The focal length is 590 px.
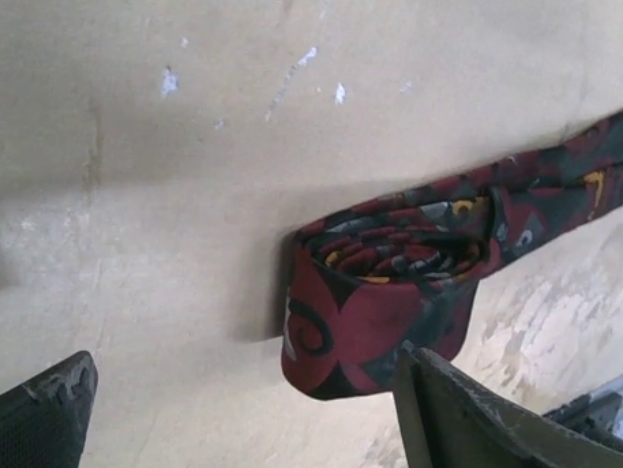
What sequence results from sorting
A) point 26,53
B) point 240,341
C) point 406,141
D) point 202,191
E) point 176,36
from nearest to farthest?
1. point 26,53
2. point 176,36
3. point 202,191
4. point 240,341
5. point 406,141

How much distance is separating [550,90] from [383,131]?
0.129 metres

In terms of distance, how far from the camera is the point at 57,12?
147mm

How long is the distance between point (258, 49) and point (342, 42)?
0.037m

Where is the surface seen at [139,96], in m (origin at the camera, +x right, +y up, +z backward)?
(-0.050, 0.040, -0.169)

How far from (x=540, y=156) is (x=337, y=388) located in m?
0.192

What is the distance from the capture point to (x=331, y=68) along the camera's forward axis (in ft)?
0.701

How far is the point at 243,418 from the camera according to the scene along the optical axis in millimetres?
246

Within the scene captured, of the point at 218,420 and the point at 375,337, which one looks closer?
the point at 375,337

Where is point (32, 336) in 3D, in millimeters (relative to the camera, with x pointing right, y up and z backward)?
(-84, -31, -170)

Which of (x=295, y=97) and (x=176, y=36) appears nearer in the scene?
(x=176, y=36)

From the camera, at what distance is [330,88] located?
0.216m

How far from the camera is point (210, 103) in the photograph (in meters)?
0.185

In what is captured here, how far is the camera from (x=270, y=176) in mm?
212

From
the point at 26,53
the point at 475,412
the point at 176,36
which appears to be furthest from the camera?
the point at 176,36

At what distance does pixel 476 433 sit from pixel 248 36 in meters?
0.138

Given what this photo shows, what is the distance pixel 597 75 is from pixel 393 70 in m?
0.180

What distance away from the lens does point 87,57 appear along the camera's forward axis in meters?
0.156

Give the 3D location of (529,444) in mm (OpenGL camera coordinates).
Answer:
(33, -31, -87)

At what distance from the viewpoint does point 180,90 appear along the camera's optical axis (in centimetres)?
17.7

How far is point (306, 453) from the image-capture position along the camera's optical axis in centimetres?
28.7

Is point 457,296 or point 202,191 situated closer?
point 202,191
